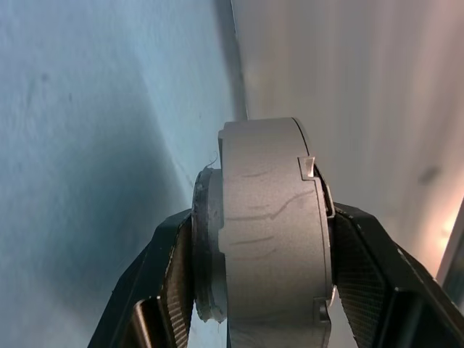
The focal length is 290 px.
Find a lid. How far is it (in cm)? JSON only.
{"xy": [204, 247], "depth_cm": 8.5}
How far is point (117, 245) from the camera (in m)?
0.108
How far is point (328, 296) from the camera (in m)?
0.076
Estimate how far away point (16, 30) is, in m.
0.076
